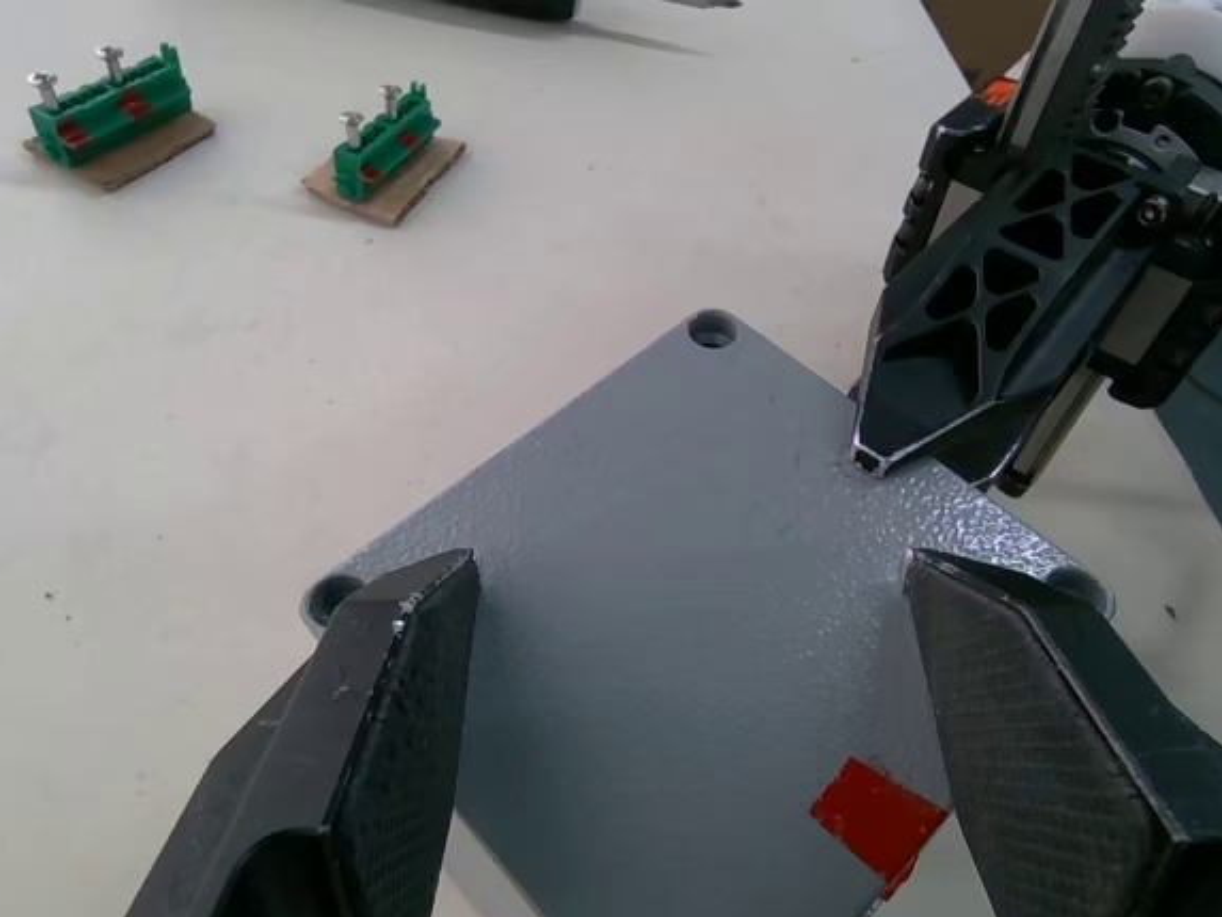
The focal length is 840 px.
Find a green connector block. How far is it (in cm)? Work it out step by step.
Position in the image: (103, 116)
Endpoints: (42, 142), (182, 75)
Apparent span = √((182 - 42)² + (142 - 75)²) = 155 px
Physical span ≈ 4.4 cm
Distance from the camera = focal length · physical span / apparent span = 840 · 4.4 / 155 = 23.8 cm
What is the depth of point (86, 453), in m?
0.181
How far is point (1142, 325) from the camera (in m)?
0.144
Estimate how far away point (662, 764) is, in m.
0.094
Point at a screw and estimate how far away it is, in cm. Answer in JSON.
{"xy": [41, 79], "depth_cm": 21.3}
